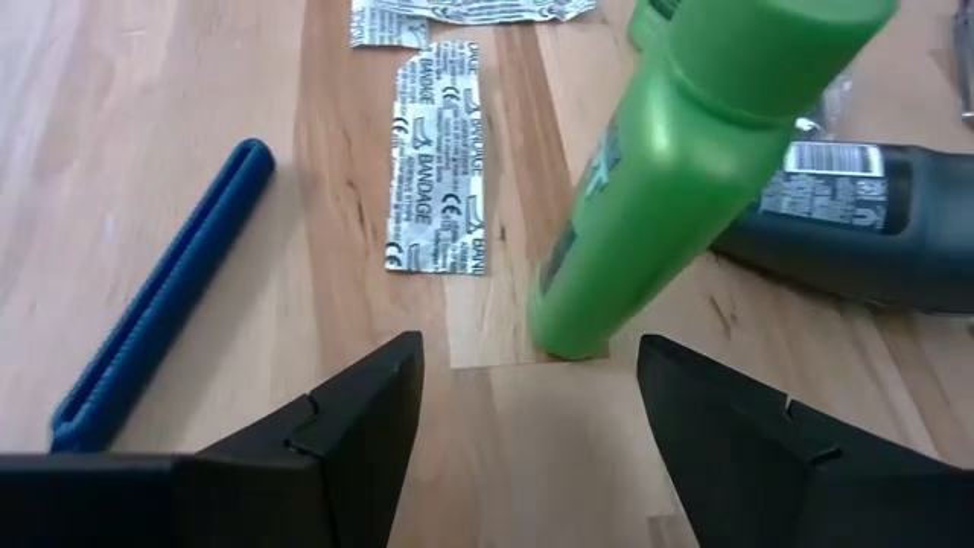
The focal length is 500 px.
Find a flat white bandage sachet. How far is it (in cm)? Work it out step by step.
Pixel: (439, 160)
Edge pixels: (391, 157), (483, 157)
Size in pixels = 483 − 391 = 92 px
Actual size ≈ 2.9 cm
Distance from the camera = focal length × actual size ÷ size in pixels = 500 × 2.9 ÷ 92 = 15.8 cm
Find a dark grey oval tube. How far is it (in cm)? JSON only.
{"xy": [868, 213], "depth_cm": 13.1}
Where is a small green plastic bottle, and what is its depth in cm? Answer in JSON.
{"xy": [693, 145], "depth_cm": 6.5}
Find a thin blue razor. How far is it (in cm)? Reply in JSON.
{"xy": [160, 297], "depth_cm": 12.0}
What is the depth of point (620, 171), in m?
0.075
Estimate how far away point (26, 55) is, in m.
0.158
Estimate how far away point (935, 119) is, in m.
0.207
